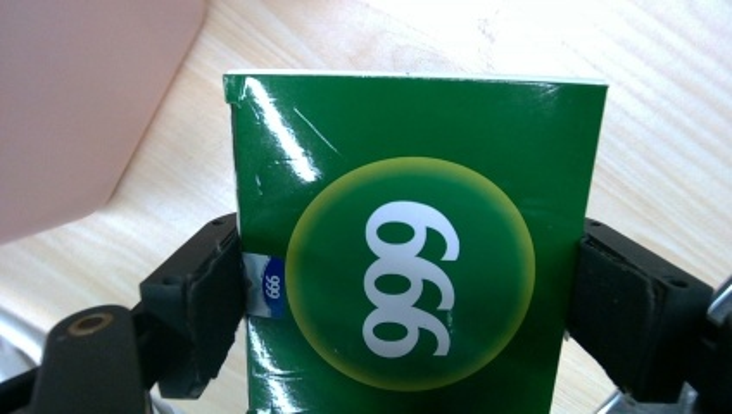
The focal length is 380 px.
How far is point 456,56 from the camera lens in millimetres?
192

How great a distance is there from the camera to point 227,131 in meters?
0.203

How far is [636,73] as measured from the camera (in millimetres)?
192

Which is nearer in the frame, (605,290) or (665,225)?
(605,290)

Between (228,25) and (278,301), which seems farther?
(228,25)

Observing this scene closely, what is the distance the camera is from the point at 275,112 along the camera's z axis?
7.3 centimetres

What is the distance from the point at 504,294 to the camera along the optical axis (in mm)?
79

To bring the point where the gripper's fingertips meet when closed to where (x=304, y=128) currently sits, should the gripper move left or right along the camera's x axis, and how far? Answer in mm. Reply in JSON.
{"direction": "left", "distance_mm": 21}

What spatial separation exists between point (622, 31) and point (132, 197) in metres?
0.276

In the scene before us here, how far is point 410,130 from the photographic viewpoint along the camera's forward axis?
73mm

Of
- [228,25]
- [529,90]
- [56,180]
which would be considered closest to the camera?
[529,90]

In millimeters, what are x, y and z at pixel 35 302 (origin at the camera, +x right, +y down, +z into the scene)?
(-201, 59, 227)

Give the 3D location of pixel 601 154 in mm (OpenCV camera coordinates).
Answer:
(127, -28, 201)

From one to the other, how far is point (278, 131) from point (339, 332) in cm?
4.5

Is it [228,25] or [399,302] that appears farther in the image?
[228,25]

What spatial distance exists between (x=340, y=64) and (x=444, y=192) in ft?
0.465

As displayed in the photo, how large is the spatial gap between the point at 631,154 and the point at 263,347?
211 mm

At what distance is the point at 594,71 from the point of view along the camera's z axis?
0.192 meters

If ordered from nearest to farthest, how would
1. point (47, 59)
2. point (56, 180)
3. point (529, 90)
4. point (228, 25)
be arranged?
point (529, 90)
point (47, 59)
point (56, 180)
point (228, 25)

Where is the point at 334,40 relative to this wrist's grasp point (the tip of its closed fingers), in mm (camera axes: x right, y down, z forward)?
(-25, -92, 80)

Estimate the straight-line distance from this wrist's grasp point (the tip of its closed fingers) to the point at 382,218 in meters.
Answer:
0.036

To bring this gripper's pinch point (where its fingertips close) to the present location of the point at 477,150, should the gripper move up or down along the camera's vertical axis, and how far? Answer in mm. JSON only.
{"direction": "up", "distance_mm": 17}

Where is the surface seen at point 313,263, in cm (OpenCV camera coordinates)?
(-1.1, 1.2, 8.0)

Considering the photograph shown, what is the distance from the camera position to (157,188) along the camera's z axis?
0.210 metres

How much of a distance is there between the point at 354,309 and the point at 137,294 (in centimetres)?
19.8

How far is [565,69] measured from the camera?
0.192 meters
